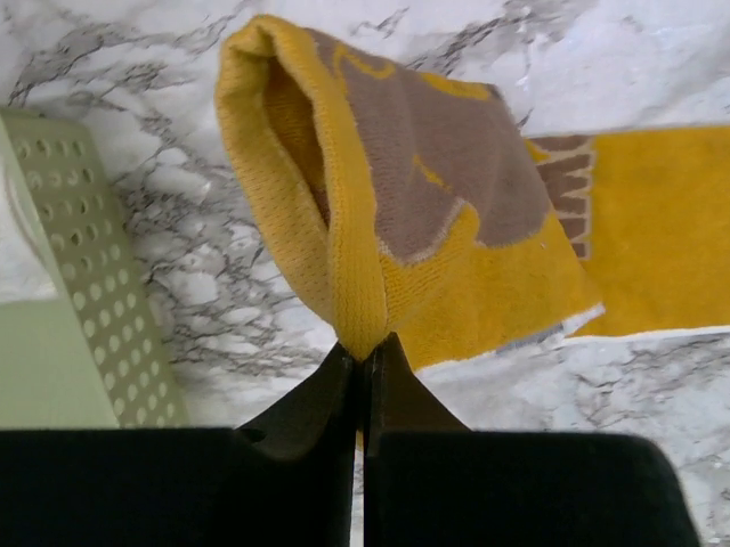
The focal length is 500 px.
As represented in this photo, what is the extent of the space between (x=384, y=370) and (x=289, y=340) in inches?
8.90

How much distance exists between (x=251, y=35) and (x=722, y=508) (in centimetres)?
43.8

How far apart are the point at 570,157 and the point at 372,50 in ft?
0.43

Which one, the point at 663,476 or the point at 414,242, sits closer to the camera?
the point at 663,476

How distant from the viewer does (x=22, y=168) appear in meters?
0.22

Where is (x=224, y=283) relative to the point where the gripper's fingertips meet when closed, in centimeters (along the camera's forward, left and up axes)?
(16.8, 8.9, 1.4)

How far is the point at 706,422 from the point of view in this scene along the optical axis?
330 mm

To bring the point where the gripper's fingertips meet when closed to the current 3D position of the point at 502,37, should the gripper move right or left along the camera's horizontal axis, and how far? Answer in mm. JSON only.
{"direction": "right", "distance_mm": 77}

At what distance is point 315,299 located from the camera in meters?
0.13

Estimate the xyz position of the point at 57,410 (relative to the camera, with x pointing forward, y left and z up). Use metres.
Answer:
(0.345, 0.210, -0.094)

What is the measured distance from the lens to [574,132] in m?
0.28

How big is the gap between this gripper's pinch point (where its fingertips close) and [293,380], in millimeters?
197

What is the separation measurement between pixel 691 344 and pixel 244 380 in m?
0.30

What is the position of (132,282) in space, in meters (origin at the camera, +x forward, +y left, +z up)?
(0.305, 0.140, -0.005)

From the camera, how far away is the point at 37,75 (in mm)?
289

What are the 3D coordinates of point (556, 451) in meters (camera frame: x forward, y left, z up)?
(0.032, -0.013, -0.012)

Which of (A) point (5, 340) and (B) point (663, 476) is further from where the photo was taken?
(A) point (5, 340)

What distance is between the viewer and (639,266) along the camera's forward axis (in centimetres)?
29.1

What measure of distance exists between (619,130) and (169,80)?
10.34 inches

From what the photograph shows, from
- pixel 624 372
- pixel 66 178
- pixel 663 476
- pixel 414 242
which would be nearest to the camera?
pixel 663 476

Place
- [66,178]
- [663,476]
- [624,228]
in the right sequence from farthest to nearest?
[624,228] > [66,178] > [663,476]

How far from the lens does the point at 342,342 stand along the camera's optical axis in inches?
4.87

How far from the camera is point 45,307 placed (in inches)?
12.82

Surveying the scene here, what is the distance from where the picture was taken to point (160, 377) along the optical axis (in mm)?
314

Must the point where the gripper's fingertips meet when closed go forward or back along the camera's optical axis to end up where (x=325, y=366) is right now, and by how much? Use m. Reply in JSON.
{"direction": "back", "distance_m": 0.038}

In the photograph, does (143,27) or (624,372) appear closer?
(143,27)

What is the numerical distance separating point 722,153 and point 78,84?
37.7 cm
